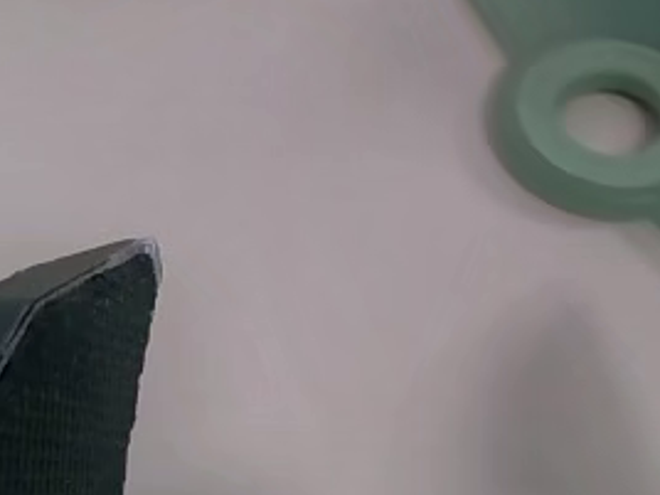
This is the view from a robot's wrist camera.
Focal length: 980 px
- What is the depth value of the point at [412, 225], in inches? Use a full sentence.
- The camera sees the point at [412, 225] at a depth of 6.3 inches.
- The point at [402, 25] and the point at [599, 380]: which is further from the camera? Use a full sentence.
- Seen from the camera, of the point at [402, 25] and the point at [599, 380] the further one is the point at [402, 25].
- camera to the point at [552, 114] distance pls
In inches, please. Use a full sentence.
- The range from the camera to the point at [552, 114] is 6.6 inches.
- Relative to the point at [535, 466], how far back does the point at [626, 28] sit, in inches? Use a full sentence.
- The point at [626, 28] is more remote from the camera than the point at [535, 466] by 1.8 inches.
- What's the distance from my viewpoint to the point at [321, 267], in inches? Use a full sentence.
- The distance between the lens and the point at [321, 267] is 6.1 inches.
